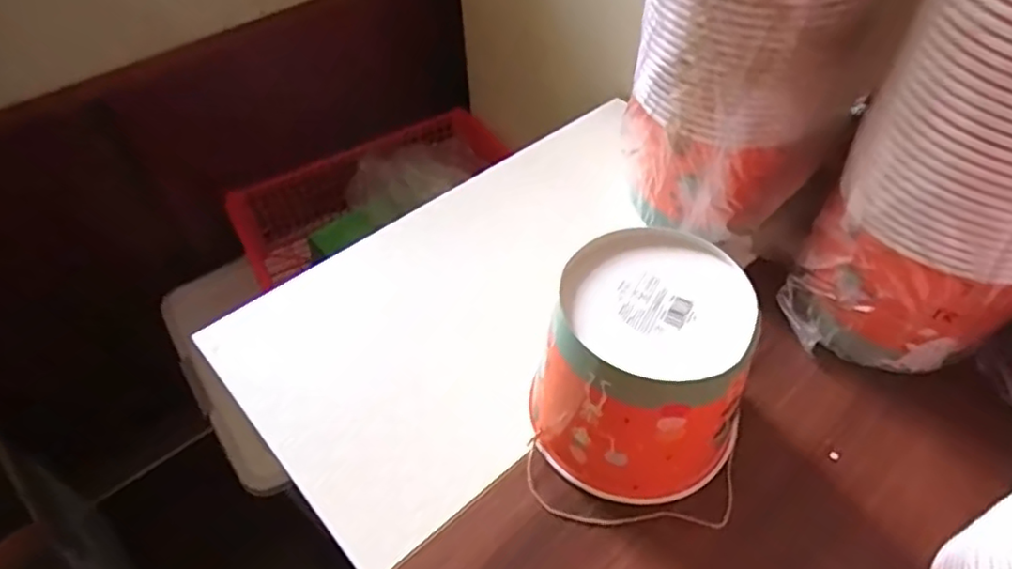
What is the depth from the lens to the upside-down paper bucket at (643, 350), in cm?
45.1
